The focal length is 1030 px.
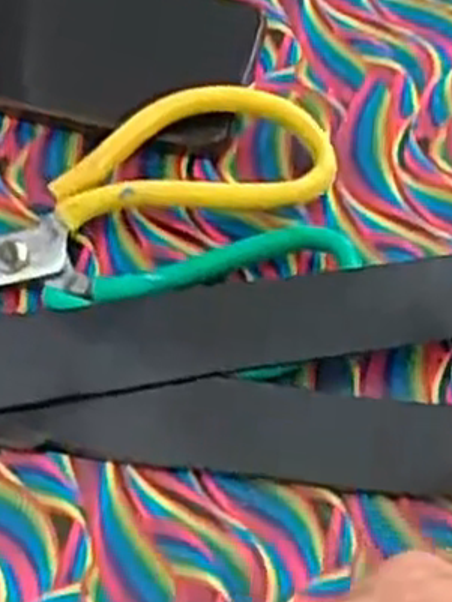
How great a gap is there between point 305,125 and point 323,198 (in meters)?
0.029

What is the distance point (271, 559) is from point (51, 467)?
0.247ft

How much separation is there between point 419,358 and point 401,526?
0.056 m

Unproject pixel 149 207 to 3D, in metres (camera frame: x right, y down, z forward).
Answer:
(-0.028, -0.034, 0.375)

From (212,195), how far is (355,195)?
56 mm

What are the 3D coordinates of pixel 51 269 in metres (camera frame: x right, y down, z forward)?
(-0.061, -0.011, 0.364)

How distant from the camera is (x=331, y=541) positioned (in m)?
0.326

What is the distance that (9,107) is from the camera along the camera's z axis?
0.401 m

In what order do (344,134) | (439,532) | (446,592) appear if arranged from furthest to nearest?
(344,134)
(439,532)
(446,592)

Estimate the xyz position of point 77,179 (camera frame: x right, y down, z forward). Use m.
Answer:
(-0.054, -0.044, 0.370)

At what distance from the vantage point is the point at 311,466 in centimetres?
33.4

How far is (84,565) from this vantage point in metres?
0.324

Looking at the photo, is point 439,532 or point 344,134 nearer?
point 439,532

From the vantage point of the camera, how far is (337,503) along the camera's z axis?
0.330 m

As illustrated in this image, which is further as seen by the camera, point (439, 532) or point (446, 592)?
point (439, 532)

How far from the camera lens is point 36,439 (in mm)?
341

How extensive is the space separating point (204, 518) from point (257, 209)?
0.368 ft

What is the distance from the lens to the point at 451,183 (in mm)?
388

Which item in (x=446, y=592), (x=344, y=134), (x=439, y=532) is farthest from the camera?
(x=344, y=134)

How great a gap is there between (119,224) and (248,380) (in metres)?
0.079

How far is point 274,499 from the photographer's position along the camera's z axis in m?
0.331

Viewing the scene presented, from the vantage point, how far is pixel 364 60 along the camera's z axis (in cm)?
42.0
